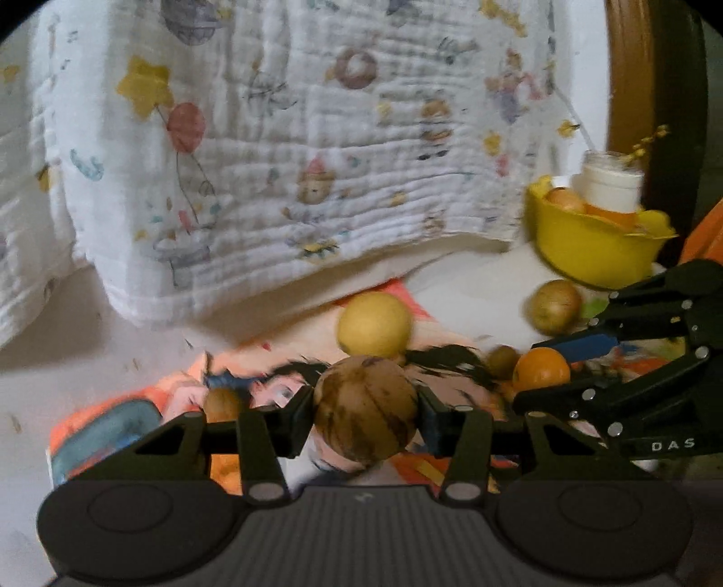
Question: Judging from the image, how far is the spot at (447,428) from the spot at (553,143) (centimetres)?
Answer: 48.1 centimetres

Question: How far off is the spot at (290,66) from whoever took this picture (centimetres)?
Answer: 16.2 centimetres

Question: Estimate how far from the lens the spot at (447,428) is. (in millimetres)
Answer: 112 millimetres

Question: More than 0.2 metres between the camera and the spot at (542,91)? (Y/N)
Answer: Y

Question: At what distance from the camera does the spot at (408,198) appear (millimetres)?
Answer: 270 millimetres

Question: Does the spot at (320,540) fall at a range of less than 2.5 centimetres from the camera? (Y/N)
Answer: N

